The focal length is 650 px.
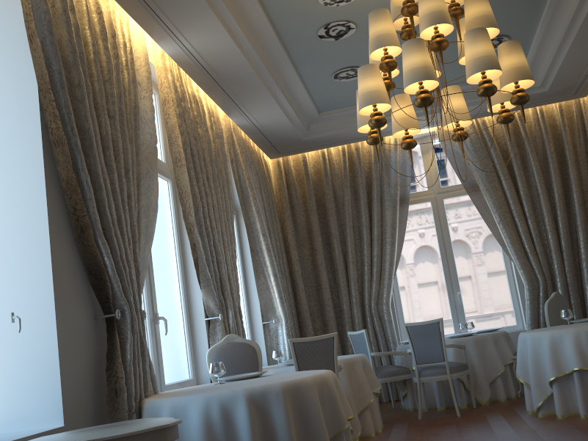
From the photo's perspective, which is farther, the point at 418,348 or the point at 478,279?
the point at 478,279

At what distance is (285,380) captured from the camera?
433 cm

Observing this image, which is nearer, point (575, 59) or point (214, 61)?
point (214, 61)

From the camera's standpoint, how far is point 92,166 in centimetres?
460

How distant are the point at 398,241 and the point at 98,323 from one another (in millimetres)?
6390

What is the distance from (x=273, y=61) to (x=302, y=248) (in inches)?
152

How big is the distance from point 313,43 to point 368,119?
7.28 ft

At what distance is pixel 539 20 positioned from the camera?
762cm

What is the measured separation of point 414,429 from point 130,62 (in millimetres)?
4635

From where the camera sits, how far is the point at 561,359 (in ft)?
20.8

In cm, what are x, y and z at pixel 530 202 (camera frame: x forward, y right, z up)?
(976, 353, 26)

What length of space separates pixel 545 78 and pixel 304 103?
3.33m

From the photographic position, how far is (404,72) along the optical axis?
4.80 meters

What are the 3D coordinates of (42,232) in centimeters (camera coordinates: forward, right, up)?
(423, -164, -8)

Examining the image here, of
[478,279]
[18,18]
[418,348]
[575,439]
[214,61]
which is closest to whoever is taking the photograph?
[18,18]

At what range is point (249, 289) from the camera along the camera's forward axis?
9293 millimetres

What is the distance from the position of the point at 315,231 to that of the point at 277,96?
2.82m

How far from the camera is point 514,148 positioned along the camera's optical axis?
996 centimetres

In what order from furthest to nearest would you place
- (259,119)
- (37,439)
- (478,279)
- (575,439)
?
1. (478,279)
2. (259,119)
3. (575,439)
4. (37,439)

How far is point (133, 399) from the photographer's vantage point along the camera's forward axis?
4401 mm

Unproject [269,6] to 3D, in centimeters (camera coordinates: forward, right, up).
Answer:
(642, -24, 210)

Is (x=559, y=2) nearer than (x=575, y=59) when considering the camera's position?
Yes

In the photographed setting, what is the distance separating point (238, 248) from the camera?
367 inches
